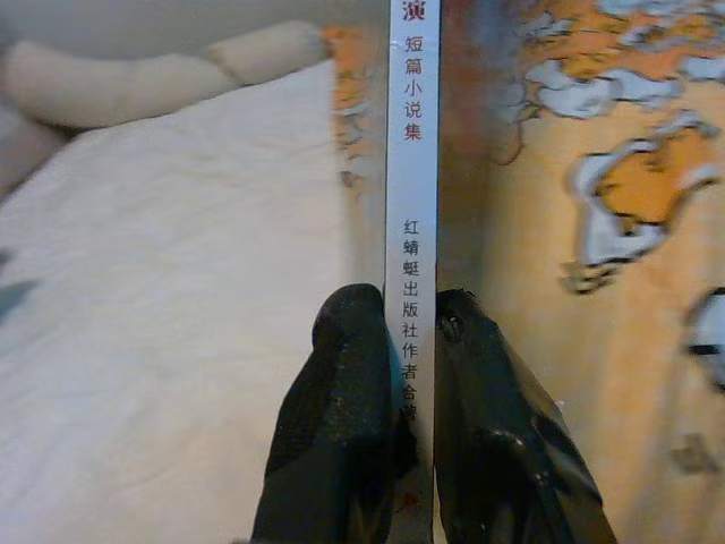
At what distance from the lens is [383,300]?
8.5 centimetres

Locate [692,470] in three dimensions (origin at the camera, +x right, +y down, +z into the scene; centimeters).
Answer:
(19.2, 11.6, 27.5)

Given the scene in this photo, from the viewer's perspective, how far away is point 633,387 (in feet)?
0.956

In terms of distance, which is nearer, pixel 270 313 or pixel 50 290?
pixel 270 313

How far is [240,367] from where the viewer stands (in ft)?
1.283

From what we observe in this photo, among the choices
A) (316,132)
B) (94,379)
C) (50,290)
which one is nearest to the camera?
(94,379)

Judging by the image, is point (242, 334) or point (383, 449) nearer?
point (383, 449)

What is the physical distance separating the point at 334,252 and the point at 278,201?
167 millimetres

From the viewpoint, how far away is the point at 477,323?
0.251 ft

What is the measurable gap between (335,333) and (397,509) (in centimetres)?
3.2

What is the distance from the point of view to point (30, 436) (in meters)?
0.372

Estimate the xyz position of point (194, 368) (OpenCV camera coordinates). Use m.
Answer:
(-0.150, 0.081, 0.400)

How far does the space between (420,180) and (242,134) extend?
868 millimetres

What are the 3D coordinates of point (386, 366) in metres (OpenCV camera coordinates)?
(0.003, 0.014, 0.072)

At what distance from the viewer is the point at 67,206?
779 millimetres

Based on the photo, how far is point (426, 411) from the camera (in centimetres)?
7.9

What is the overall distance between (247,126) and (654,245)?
77.6 centimetres

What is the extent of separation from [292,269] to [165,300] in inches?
5.43

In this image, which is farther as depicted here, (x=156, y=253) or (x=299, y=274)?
(x=156, y=253)

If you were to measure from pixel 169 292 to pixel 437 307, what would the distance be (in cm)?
47.5

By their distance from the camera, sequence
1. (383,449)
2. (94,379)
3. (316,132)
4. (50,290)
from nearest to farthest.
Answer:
(383,449) < (94,379) < (50,290) < (316,132)

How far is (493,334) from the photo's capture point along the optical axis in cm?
7.4

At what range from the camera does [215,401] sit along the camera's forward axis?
1.205 ft
